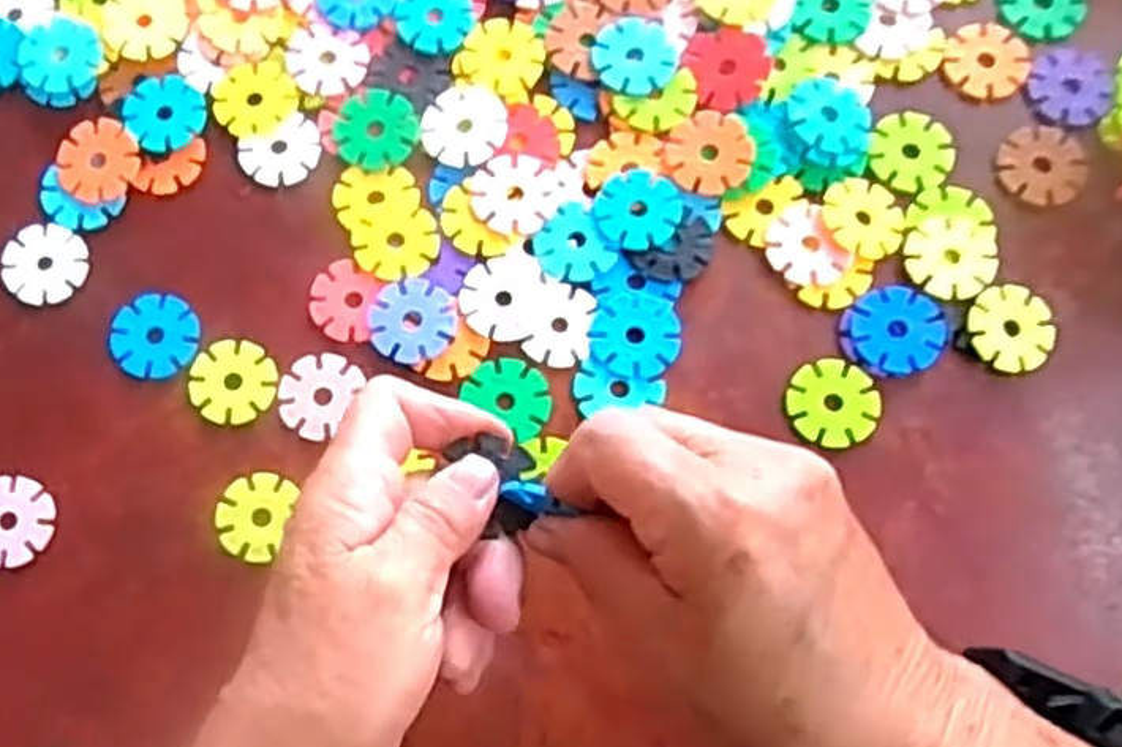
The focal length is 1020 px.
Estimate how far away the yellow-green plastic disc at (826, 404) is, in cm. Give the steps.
Edge pixels: (783, 404), (882, 404)
Physical span: about 3.5 cm
Span in pixels = 882 - 783 = 99 px
Distance = focal length * physical span / span in pixels = 1020 * 3.5 / 99 = 36.1 cm
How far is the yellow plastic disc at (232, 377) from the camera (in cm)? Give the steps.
Edge pixels: (186, 382), (278, 382)
Physical span: about 3.3 cm
Span in pixels = 278 - 186 = 92 px
Distance = focal length * physical span / span in pixels = 1020 * 3.3 / 92 = 36.6 cm
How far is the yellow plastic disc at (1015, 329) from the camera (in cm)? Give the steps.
Edge pixels: (962, 329), (1057, 329)
Physical span: about 3.5 cm
Span in pixels = 1057 - 962 = 95 px
Distance = focal length * physical span / span in pixels = 1020 * 3.5 / 95 = 37.6 cm
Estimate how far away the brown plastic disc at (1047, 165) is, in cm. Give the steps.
Edge pixels: (994, 165), (1089, 165)
Physical span: about 3.5 cm
Span in pixels = 1089 - 994 = 95 px
Distance = focal length * physical span / span in pixels = 1020 * 3.5 / 95 = 37.6 cm
